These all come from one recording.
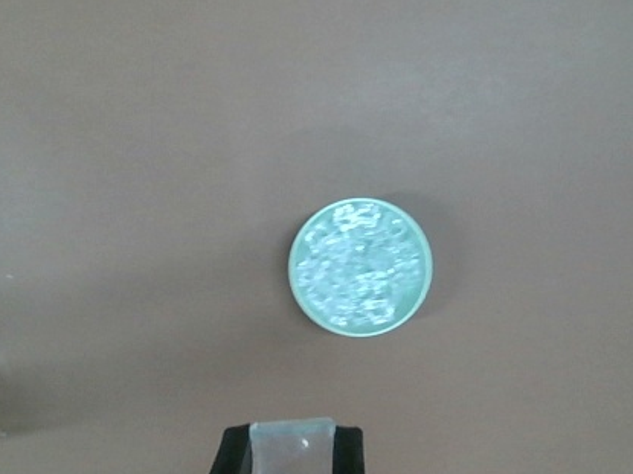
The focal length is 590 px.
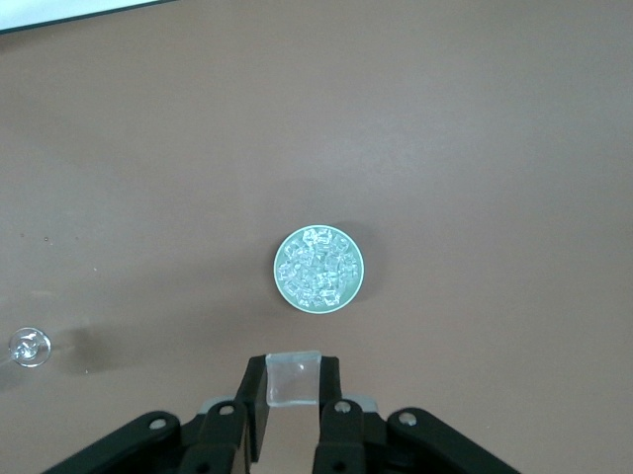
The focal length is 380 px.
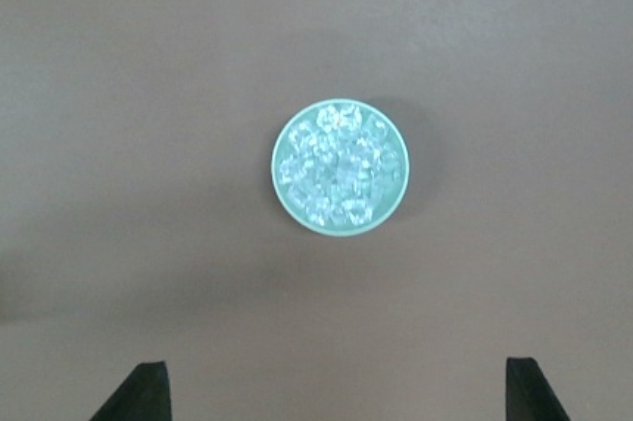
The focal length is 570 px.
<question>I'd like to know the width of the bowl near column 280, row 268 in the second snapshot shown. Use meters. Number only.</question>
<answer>0.137</answer>
